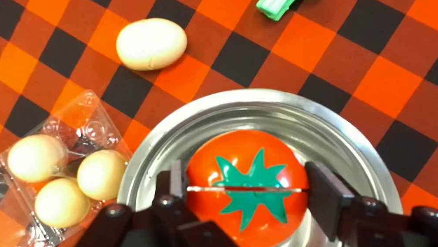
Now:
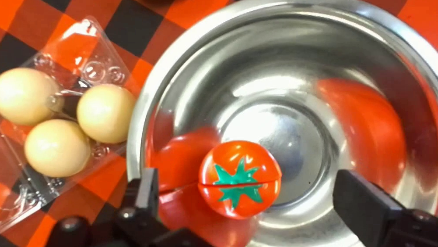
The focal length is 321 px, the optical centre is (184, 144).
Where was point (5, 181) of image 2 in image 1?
[21, 222]
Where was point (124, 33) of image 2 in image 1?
[119, 97]
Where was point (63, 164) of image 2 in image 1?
[66, 215]
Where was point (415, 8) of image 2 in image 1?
[373, 79]
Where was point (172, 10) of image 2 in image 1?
[160, 78]
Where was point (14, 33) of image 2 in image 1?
[27, 95]
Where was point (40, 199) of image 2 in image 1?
[49, 243]
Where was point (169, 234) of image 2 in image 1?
on the gripper
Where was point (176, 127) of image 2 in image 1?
hidden
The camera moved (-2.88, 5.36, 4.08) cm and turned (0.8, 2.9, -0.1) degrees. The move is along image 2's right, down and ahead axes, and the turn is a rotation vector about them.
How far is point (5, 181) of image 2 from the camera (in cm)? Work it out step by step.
Match in image 1: (21, 222)
Lens distortion: small
Without the rotation = (21, 222) rotated by (-0.8, -2.9, 0.1) degrees = (-1, 229)
Parallax in y = 229 - 181 = 48 px
Pixels from centre = 229 - 144 = 85 px
Depth = (focal length * move down - pixels from centre * move ahead) / parallax = (321 * 5.36 - 85 * 4.08) / 48 = (1720.56 - 346.8) / 48 = 1373.76 / 48 = 28.6 cm
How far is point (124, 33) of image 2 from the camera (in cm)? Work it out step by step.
Match in image 1: (119, 97)
Lens distortion: small
Without the rotation = (119, 97) rotated by (-0.8, -2.9, 0.1) degrees = (102, 101)
Parallax in y = 101 - 33 = 68 px
Pixels from centre = 101 - 144 = -43 px
Depth = (focal length * move down - pixels from centre * move ahead) / parallax = (321 * 5.36 - (-43) * 4.08) / 68 = (1720.56 - (-175.44)) / 68 = 1896 / 68 = 27.9 cm
